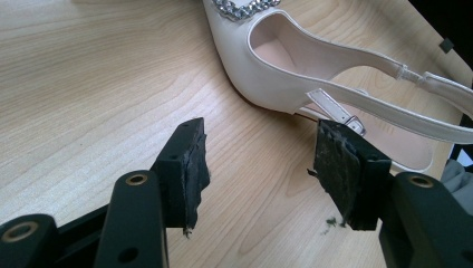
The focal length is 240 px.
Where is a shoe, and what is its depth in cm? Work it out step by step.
Pixel: (264, 75)
Opposite edges: (210, 26), (464, 143)
Size in pixels = sqrt((464 - 210)^2 + (143 - 26)^2) = 280 px
Real size: about 19.3 cm
Depth = focal length * real size / size in pixels = 240 * 19.3 / 280 = 16.5 cm
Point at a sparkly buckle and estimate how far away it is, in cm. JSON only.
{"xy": [235, 13], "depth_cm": 19.2}
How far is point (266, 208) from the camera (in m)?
0.184
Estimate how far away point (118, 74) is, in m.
0.179
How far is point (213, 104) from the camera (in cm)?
20.0
